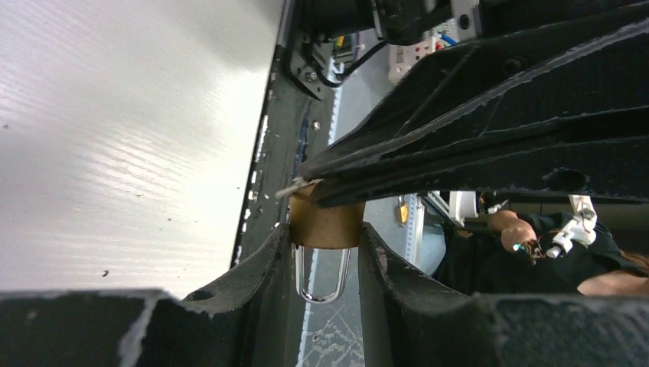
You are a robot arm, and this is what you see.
depth at the surface at (292, 77) (cm) = 34.1
depth excess of the surface at (162, 85) over the surface at (542, 73) (cm) = 14.0
distance camera to the surface at (590, 61) (cm) = 8.1
far object the surface at (205, 46) vs the surface at (269, 321) = surface at (205, 46)
the surface at (584, 141) camera range (cm) = 8.8
the surface at (542, 73) ↔ the surface at (590, 61) distance (cm) = 1.0
